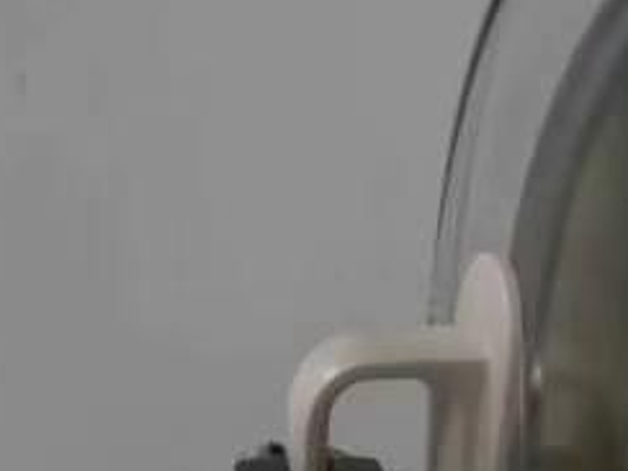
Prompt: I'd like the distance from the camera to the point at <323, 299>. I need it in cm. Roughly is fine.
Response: 52 centimeters

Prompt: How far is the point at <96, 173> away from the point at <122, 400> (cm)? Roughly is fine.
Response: 14 centimeters

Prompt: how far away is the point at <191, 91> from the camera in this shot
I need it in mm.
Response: 504 millimeters

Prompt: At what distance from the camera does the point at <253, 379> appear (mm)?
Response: 514 millimeters

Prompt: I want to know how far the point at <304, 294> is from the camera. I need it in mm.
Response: 514 millimeters

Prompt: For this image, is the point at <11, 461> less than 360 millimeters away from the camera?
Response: No

